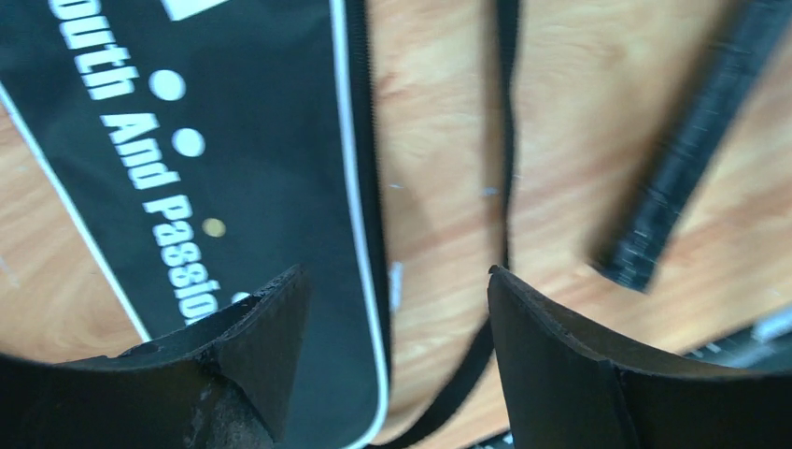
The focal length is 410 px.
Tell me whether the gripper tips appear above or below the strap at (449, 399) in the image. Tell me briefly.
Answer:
In the image, the gripper tips are above the strap at (449, 399).
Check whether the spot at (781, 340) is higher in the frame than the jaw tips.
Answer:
No.
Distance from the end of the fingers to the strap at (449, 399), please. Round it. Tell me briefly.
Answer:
I estimate 0.12 m.
